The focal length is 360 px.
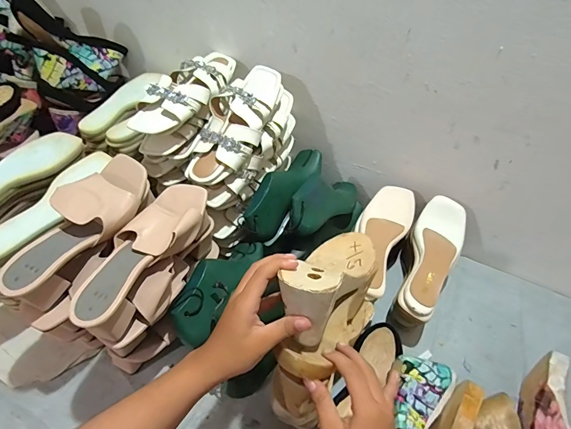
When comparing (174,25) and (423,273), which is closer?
(423,273)

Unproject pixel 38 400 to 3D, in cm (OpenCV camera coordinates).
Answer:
(-37.8, 28.4, 52.2)

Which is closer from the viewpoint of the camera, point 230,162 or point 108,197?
point 108,197

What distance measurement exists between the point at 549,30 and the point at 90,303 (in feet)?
2.141

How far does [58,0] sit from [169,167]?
548 mm

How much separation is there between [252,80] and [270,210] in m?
0.236

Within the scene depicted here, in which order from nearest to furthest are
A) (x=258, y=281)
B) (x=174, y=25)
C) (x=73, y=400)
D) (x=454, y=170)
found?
(x=258, y=281), (x=73, y=400), (x=454, y=170), (x=174, y=25)

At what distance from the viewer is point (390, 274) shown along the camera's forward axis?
74.5 centimetres

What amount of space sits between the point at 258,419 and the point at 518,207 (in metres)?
0.571

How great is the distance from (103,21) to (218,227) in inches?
22.07

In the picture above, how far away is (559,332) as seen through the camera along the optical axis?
0.688 meters

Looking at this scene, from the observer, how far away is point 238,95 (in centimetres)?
60.1

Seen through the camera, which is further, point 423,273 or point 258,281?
point 423,273

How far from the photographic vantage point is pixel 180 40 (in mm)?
744

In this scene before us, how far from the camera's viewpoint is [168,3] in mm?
690

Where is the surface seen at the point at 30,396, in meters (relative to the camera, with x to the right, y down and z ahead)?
(-0.391, 0.279, 0.521)

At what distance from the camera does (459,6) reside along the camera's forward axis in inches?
19.41

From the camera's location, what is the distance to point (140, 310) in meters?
0.441

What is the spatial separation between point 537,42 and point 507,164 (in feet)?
0.641

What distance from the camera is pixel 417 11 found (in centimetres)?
51.9

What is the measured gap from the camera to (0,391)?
1.714 feet

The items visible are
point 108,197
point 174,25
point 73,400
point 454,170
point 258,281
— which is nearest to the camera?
point 258,281

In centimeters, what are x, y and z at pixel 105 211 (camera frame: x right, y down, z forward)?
(-23.6, -0.5, 45.2)
